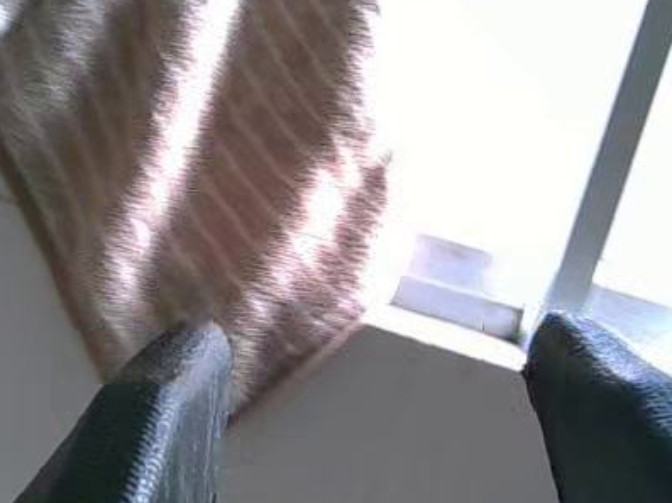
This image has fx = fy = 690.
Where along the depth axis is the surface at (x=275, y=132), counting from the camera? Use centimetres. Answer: 26.4 cm
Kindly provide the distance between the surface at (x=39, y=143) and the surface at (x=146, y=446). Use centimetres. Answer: 21.6 cm
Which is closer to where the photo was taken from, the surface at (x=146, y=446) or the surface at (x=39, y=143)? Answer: the surface at (x=146, y=446)
